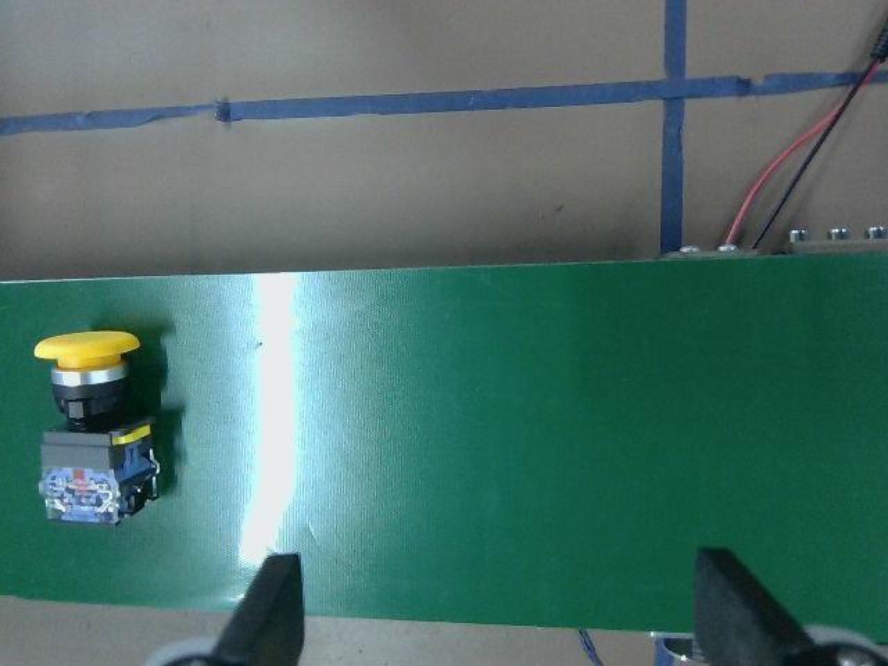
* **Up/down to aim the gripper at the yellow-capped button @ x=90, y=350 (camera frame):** up
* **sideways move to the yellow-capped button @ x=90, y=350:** 16.5 cm left
